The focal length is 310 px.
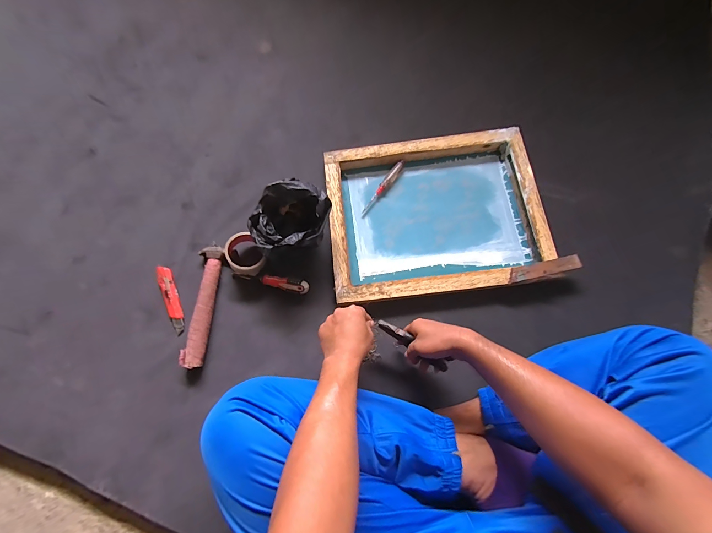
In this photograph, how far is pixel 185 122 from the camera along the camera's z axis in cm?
80.8

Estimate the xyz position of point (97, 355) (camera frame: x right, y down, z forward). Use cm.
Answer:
(-53.7, 18.5, 64.2)

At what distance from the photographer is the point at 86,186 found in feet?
2.449

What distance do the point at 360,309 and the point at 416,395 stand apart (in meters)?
0.226

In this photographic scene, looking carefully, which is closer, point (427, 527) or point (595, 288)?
point (427, 527)

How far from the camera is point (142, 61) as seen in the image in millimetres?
855

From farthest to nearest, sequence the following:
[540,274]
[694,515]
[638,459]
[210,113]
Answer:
[210,113] → [540,274] → [638,459] → [694,515]

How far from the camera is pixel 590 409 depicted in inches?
13.74

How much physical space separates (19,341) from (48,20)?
0.969m

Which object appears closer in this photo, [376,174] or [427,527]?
[427,527]

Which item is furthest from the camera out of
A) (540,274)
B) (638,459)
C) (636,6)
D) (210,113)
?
(636,6)

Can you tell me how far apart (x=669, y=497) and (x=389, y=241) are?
21.66 inches

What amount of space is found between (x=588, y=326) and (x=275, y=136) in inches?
32.95

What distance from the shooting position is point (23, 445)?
601 mm

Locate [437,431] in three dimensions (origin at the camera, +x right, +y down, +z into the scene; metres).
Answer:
(0.132, 0.268, 0.501)

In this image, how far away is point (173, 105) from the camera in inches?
32.40

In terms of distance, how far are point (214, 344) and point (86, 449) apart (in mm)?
293

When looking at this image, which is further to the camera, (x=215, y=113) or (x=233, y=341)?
(x=215, y=113)

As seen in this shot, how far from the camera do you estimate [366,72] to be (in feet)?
2.942

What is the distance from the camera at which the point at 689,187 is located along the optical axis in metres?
0.677

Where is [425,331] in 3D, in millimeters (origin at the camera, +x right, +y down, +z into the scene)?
(118, 110, 522)

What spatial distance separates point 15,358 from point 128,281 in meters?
0.249

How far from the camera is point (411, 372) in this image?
626mm
